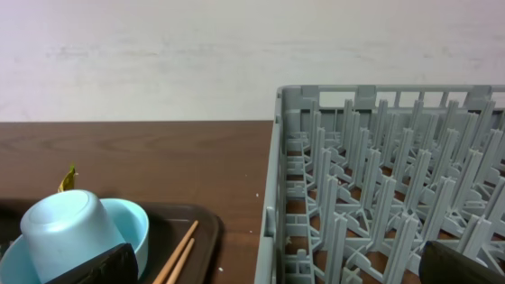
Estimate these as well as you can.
if the shallow light-blue dish at (16, 270) stays where it is, does the gripper have to go left to line up with it? Answer in JSON.
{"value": true}
If the fingertips moved straight toward the light-blue cup and could travel 40 centimeters, would they fall short of it? Answer in JSON.
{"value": false}
